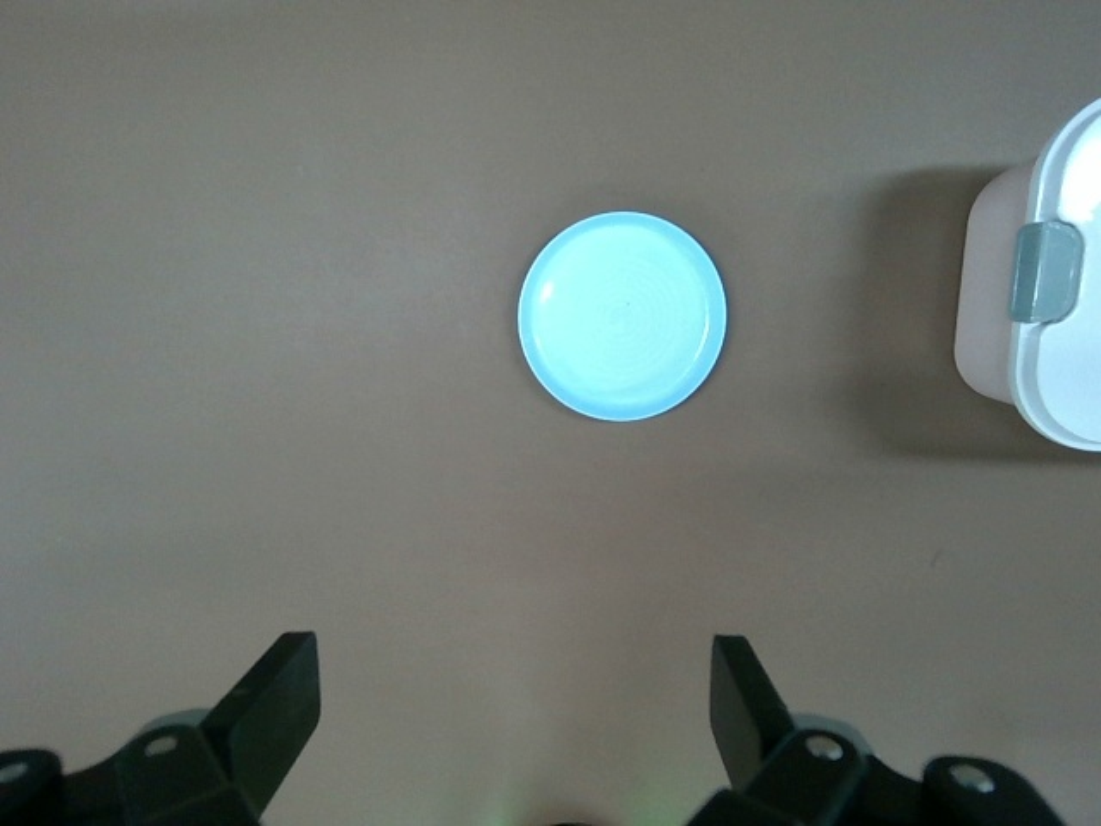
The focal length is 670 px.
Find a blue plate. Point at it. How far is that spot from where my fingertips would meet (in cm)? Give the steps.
Where the fingertips would meet: pixel (514, 672), depth ~ 16.4 cm
Blue plate: pixel (621, 296), depth ~ 60.5 cm
Ahead = object depth - fingertip depth = 60.5 - 16.4 = 44.1 cm
Right of the fingertips ~ 7.0 cm
Down from the fingertips ~ -17.4 cm
Distance = sqrt(ahead**2 + right**2 + down**2) = sqrt(44.1**2 + 7.0**2 + (-17.4)**2) = 47.9 cm
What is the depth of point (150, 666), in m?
0.704
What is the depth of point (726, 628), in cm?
65.1
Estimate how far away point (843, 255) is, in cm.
59.2
